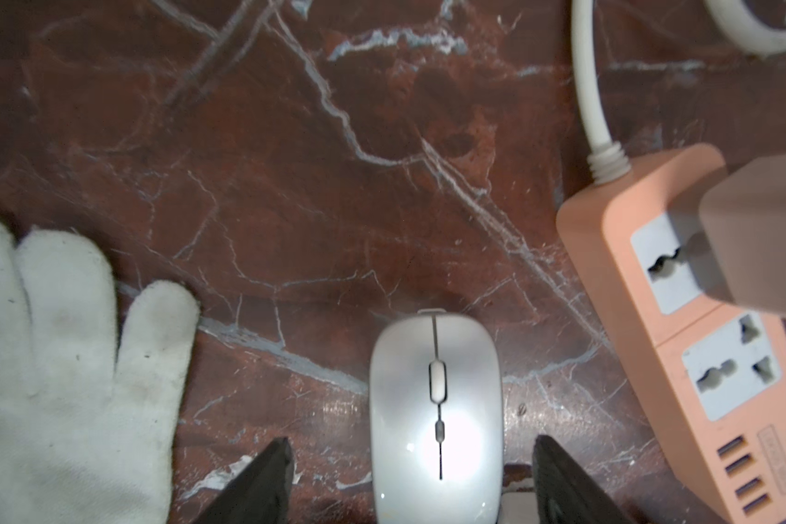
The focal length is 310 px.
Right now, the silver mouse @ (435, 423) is 31 millimetres from the gripper tips.
